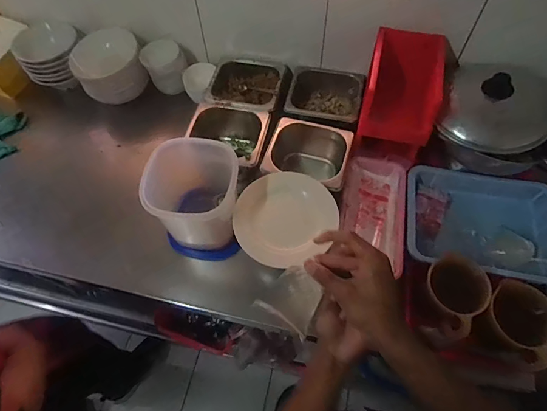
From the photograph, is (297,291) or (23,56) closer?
(297,291)

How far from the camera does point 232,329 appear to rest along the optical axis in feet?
2.973

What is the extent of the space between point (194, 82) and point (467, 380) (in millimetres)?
871

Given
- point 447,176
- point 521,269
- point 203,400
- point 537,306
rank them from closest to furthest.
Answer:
point 537,306 → point 521,269 → point 447,176 → point 203,400

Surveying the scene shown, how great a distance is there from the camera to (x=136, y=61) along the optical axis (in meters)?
0.937

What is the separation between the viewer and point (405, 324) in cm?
42.5

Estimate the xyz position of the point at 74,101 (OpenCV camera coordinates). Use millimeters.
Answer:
(-570, -299, 1069)

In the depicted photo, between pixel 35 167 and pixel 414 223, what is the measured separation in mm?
971

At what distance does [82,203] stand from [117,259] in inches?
7.47

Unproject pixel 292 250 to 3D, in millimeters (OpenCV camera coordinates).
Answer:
(35, 82, 672)

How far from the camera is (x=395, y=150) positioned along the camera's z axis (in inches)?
30.71

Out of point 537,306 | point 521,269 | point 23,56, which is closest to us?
point 537,306

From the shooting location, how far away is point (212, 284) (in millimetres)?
888

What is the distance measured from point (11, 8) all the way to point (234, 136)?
27.60 inches

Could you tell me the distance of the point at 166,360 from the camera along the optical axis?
140.5 cm

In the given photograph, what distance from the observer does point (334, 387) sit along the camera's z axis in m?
0.488

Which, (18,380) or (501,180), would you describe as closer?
(18,380)

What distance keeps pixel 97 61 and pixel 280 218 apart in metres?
0.633

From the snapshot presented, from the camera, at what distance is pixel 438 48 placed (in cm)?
73.3

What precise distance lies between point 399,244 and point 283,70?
0.499 meters

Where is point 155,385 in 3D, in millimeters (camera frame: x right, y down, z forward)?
(-438, 670, 1386)

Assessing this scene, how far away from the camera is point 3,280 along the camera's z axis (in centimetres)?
118.0

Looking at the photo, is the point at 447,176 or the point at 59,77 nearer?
the point at 447,176
